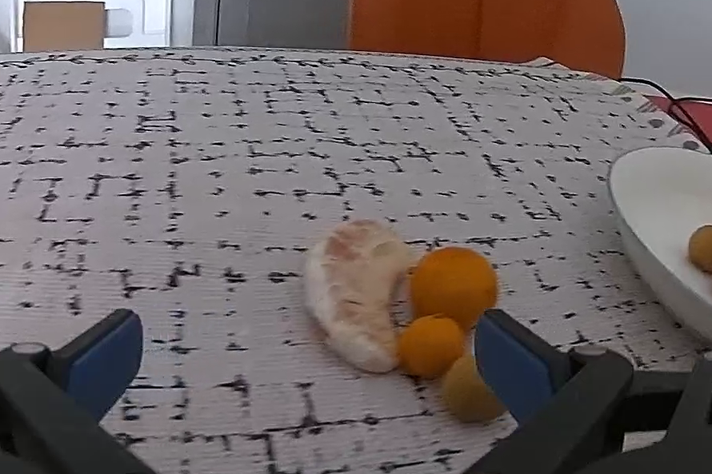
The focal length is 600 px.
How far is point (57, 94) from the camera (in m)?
0.40
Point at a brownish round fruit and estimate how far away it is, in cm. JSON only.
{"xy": [710, 247], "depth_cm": 28.6}
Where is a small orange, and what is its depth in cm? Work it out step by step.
Location: (430, 344)
Edges: (404, 371), (454, 321)
Apparent size = √((454 - 404)² + (371 - 321)²) = 71 px
Actual size ≈ 2.7 cm
Distance from the camera = focal length · actual size / apparent size = 600 · 2.7 / 71 = 22.8 cm
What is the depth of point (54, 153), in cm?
32.9
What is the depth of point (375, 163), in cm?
36.1
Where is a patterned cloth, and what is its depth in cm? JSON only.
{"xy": [22, 196], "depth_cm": 28.8}
